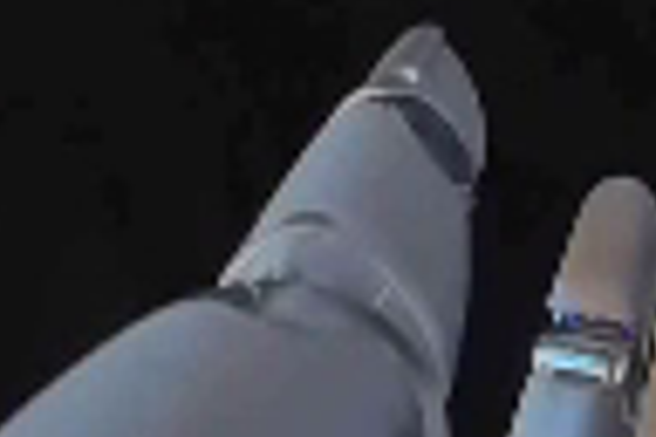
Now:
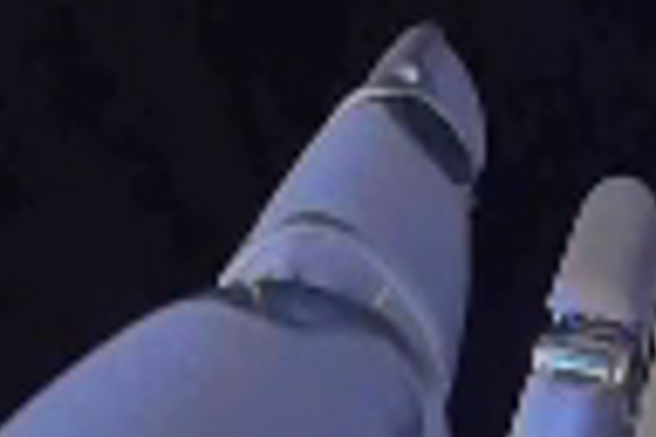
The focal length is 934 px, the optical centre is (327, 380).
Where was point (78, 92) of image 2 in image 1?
[68, 137]
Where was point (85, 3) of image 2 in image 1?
[77, 48]
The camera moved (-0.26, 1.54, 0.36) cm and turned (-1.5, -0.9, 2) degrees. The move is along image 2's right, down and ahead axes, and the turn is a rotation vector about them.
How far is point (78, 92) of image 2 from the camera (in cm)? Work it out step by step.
Match in image 1: (68, 137)
Lens distortion: too large to triangulate
Depth: about 63.5 cm
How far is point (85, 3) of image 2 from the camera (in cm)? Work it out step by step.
Match in image 1: (77, 48)
Lens distortion: too large to triangulate
Depth: about 64.4 cm
